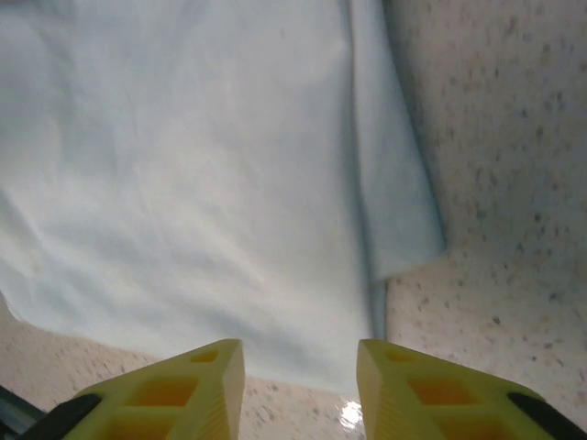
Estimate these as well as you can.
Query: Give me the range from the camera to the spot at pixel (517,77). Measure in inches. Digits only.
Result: 5.0
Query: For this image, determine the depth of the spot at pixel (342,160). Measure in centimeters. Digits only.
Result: 15.9
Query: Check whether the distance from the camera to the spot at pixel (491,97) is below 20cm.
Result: yes
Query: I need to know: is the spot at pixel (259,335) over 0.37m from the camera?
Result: no
